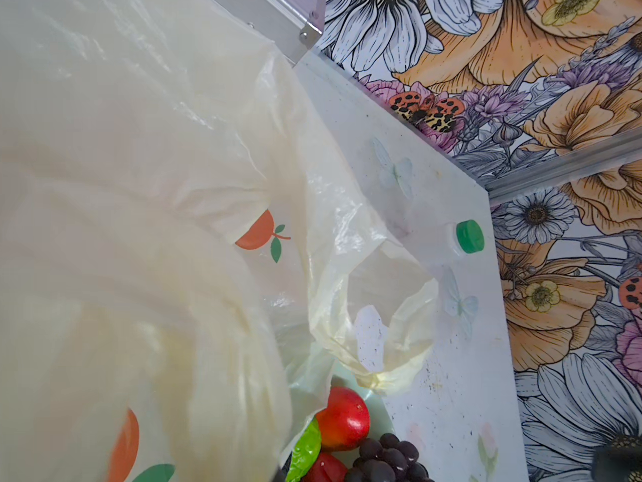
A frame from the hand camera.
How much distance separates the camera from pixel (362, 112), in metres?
Approximately 0.594m.

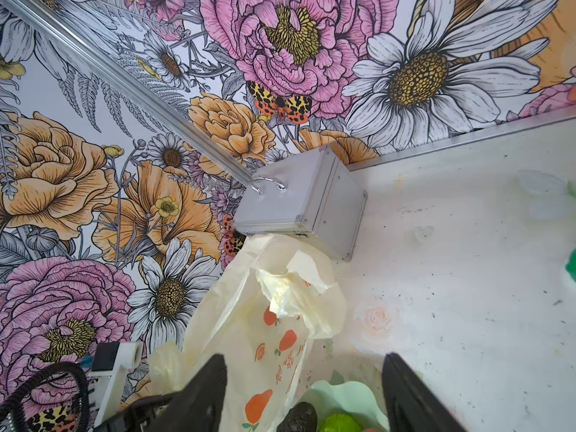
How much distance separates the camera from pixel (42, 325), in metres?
Approximately 0.578m.

